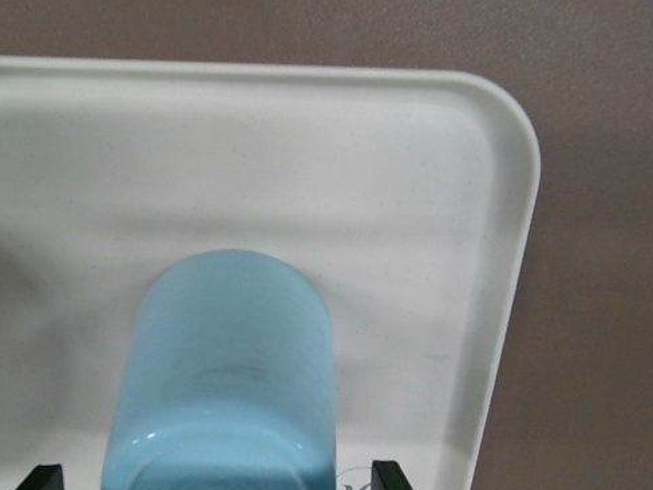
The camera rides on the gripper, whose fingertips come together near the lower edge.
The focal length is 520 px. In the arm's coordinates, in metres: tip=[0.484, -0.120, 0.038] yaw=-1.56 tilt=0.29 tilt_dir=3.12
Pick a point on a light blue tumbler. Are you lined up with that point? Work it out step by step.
Light blue tumbler: pixel (217, 485)
Going straight down, the gripper lands at: (220, 472)
Gap right in the picture ≈ 0.003 m
Gap up in the picture ≈ 0.032 m (measured parallel to the ground, though from here the point appears below the landing spot)
Picture right, in the arm's axes = (cos(yaw), sin(yaw)) = (cos(-1.56), sin(-1.56)) = (0.011, -1.000)
Picture up, in the arm's axes = (-sin(yaw), cos(yaw)) = (1.000, 0.011)
Move = gap right * picture right + gap up * picture up = 0.003 * (0.011, -1.000) + 0.032 * (1.000, 0.011) = (0.032, -0.003) m
New position = tip + move = (0.484, -0.120) + (0.032, -0.003) = (0.516, -0.123) m
Length of the move = sqrt(0.032^2 + (-0.003)^2) = 0.032 m
Lined up (within 0.02 m)? 0.032 >= 0.02, so no
